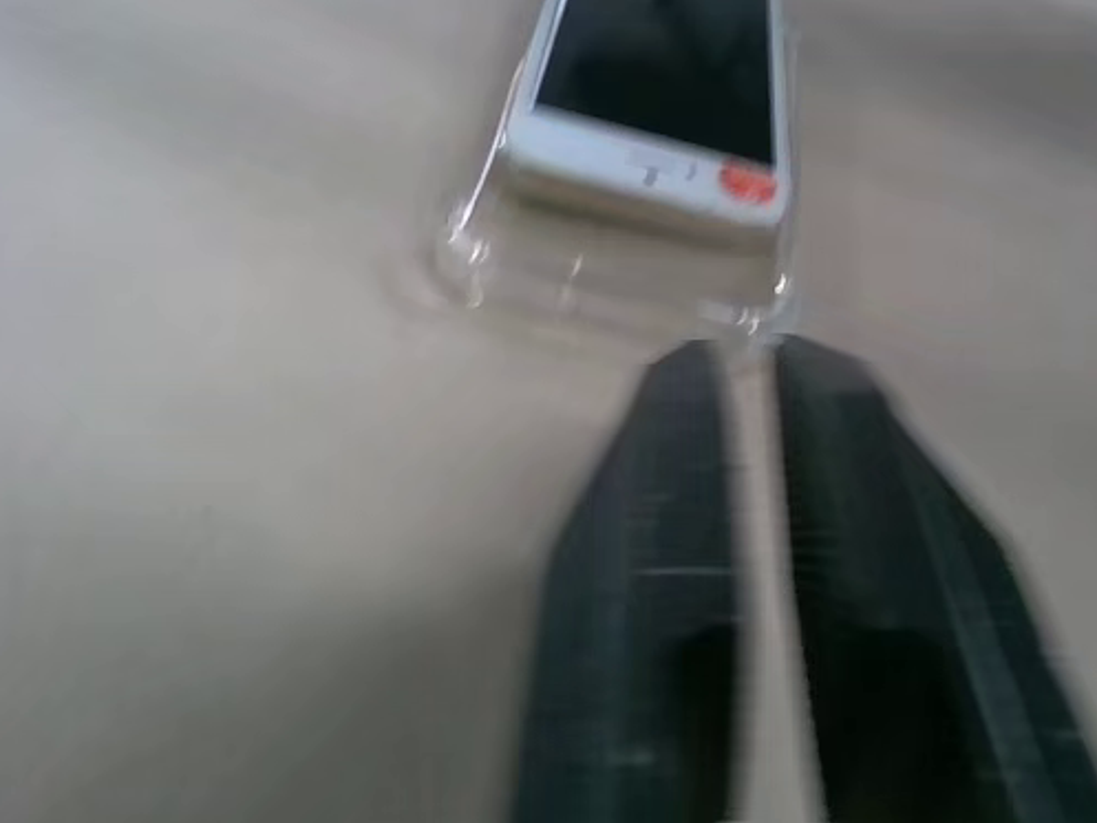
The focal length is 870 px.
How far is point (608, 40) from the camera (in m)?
0.195
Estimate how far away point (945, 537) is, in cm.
6.8
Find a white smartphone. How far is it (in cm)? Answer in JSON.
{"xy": [643, 7], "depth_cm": 20.8}
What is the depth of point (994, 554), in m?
0.067
